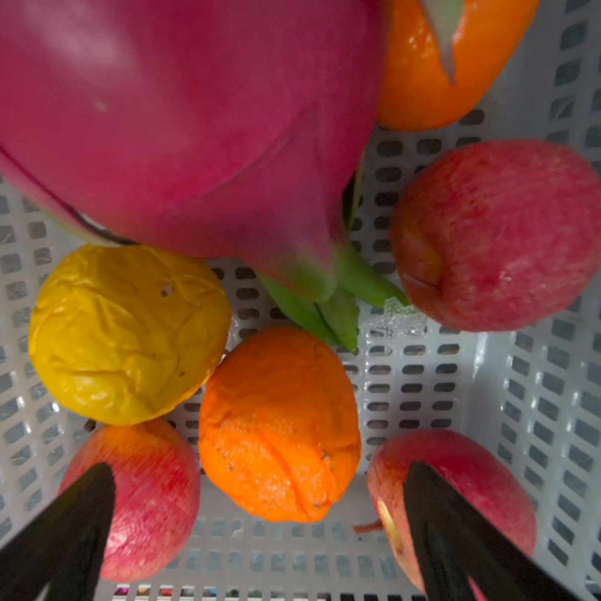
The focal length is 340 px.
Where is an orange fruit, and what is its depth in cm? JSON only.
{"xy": [278, 447], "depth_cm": 11.2}
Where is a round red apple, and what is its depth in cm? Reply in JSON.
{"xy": [502, 228], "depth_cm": 9.0}
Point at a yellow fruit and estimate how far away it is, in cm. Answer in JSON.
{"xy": [131, 311], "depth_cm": 10.1}
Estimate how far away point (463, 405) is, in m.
0.17
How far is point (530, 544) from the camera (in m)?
0.12
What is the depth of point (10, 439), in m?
0.13
